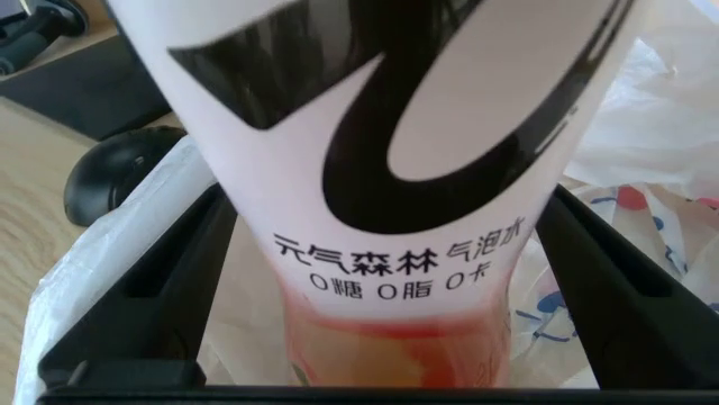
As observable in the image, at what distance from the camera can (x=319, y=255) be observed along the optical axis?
0.203 feet

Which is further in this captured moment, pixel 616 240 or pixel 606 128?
pixel 606 128

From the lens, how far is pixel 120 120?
1.080 ft

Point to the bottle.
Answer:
(392, 169)

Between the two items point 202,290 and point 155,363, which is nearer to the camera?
point 155,363

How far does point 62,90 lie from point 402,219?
49.0cm

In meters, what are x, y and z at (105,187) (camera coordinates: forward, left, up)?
(0.230, 0.159, 0.010)

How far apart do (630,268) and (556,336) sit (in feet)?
0.234

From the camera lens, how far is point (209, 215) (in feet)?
0.328

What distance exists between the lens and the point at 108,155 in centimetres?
24.1

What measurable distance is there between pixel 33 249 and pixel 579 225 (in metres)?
0.301

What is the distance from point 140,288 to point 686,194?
214 mm

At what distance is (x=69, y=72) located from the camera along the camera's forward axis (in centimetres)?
42.1

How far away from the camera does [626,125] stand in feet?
0.576

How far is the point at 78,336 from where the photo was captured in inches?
2.60

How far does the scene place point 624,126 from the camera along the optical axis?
0.176 meters

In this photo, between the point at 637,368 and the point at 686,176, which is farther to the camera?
the point at 686,176

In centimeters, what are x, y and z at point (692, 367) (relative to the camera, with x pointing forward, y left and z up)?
(6.1, -5.7, -2.8)
